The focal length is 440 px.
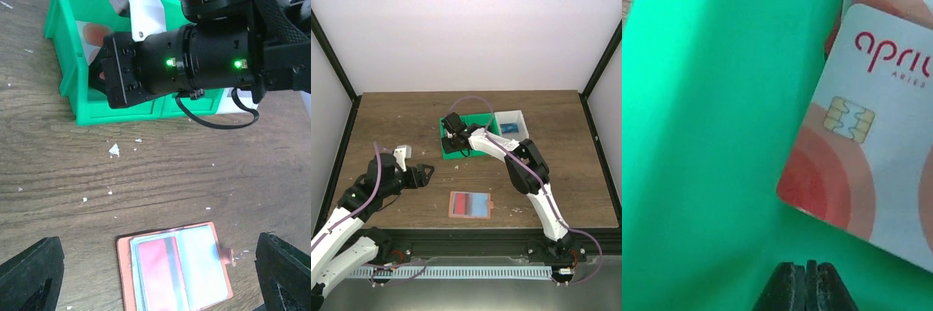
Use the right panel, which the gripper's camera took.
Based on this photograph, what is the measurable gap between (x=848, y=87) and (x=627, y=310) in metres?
0.07

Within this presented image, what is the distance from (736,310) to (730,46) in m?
0.07

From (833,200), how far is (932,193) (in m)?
0.02

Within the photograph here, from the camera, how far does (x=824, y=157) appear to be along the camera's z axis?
0.11m

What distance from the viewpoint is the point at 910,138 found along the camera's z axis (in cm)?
10.6

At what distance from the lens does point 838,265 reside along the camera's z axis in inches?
4.87

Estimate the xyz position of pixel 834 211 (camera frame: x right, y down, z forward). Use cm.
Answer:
(1.5, 1.4, 11.4)

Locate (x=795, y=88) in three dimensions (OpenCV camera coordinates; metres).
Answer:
(0.004, -0.016, 0.103)

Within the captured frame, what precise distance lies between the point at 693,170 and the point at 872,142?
5.5 centimetres

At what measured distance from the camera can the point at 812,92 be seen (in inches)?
4.37

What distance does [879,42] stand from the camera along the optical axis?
4.12 inches

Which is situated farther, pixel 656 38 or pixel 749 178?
pixel 749 178

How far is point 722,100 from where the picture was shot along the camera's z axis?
0.07m

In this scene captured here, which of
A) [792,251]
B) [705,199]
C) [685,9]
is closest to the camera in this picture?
[685,9]

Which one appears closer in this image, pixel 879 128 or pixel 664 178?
pixel 664 178

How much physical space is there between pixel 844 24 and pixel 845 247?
0.197 ft

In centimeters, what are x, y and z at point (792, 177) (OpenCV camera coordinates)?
(0.4, 0.6, 11.5)

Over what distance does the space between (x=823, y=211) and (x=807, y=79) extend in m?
0.03

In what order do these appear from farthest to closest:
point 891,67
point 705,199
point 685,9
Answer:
1. point 891,67
2. point 705,199
3. point 685,9

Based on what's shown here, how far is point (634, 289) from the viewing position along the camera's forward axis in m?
0.06

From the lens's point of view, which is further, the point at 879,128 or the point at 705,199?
the point at 879,128

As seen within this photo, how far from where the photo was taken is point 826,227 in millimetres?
124

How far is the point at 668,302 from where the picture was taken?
74 mm
